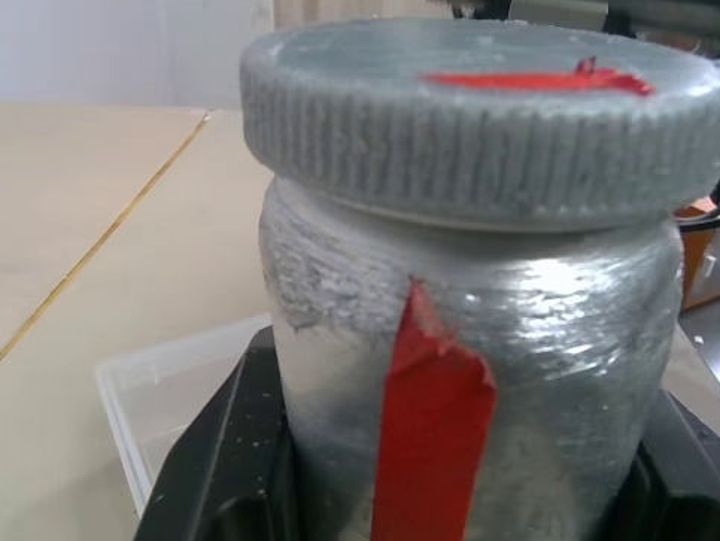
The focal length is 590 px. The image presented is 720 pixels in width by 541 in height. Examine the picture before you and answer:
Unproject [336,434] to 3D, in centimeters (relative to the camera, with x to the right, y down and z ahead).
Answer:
(-0.2, 1.7, 6.0)

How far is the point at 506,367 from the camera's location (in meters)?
0.05

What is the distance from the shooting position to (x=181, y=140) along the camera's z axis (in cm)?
59.2

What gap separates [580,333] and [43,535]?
23.3 cm

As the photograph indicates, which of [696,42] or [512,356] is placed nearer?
[512,356]

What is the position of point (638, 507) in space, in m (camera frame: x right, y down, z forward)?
(0.030, 0.025, 0.061)

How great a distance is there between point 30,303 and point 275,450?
342mm

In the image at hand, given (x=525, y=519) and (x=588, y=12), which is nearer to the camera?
(x=525, y=519)

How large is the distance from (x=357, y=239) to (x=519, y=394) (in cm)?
2.1

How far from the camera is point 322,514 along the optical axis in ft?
0.21

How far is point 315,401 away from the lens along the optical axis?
6.0 centimetres

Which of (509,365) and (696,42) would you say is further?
(696,42)

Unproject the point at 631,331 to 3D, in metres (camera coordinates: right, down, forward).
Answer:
(0.027, 0.006, 0.056)

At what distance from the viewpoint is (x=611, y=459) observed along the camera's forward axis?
0.06 meters

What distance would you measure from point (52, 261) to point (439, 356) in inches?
15.65

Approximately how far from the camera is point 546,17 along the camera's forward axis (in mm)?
105

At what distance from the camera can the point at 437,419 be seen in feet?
0.18

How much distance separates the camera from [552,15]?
10.4cm

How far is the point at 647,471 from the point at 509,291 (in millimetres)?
27

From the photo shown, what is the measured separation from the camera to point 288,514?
6.3 cm
